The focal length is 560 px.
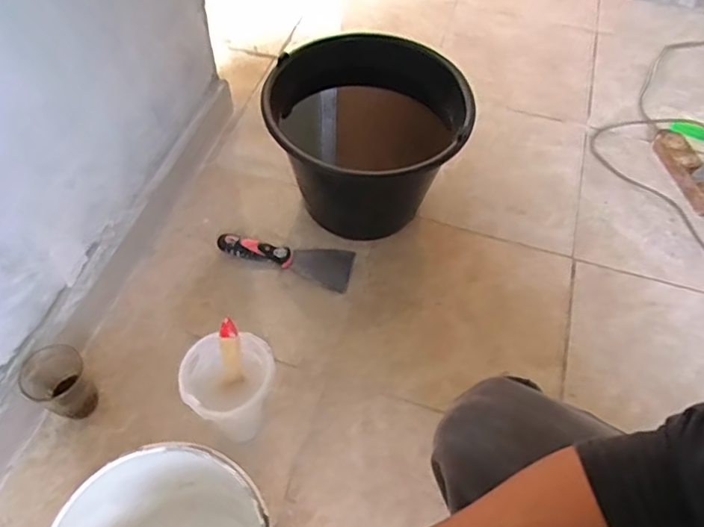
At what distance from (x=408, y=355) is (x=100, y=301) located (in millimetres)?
421

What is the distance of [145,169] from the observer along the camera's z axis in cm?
77.7

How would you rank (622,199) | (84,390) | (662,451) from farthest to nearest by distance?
(622,199), (84,390), (662,451)

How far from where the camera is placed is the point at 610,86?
1023 millimetres

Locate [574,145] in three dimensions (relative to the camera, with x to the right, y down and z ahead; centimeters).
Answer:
(37.7, -20.0, 95.4)

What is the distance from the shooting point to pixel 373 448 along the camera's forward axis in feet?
2.22

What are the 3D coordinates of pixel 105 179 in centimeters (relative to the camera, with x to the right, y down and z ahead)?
(-30.7, -10.4, 69.8)

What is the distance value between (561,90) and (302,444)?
77.4 centimetres

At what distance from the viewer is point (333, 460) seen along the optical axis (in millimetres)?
664

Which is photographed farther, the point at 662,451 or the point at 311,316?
the point at 311,316

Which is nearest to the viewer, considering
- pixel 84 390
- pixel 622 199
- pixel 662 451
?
pixel 662 451

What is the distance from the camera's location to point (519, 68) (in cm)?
103.9

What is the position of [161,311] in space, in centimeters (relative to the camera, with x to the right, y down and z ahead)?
(-25.7, 6.5, 75.5)

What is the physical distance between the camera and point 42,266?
62.3cm

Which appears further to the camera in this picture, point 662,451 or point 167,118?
point 167,118

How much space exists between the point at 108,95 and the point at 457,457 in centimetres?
55.2

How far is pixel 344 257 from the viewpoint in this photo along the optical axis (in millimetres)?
814

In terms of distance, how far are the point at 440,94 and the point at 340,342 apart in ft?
1.20

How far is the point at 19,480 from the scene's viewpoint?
0.62 m

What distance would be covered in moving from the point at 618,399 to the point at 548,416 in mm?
369

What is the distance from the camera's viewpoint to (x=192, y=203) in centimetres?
87.8

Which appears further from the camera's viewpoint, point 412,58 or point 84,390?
point 412,58

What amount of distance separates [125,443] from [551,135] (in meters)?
0.81
